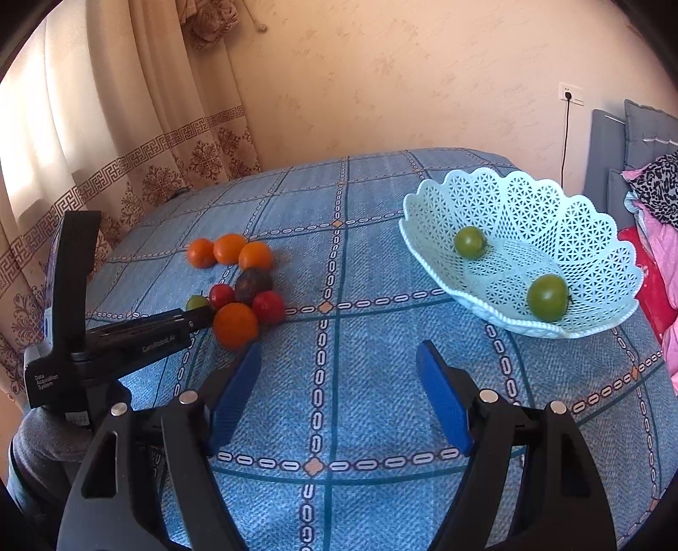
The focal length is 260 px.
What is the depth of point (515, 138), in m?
0.84
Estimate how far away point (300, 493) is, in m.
0.11
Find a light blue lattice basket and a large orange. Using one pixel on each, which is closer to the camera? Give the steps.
Light blue lattice basket: pixel (537, 230), depth: about 20.6 cm
Large orange: pixel (229, 246), depth: about 27.7 cm
Comparison: 20.6 < 27.7
Closer: light blue lattice basket
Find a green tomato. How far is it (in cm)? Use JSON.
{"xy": [547, 295], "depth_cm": 13.1}
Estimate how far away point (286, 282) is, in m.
0.25
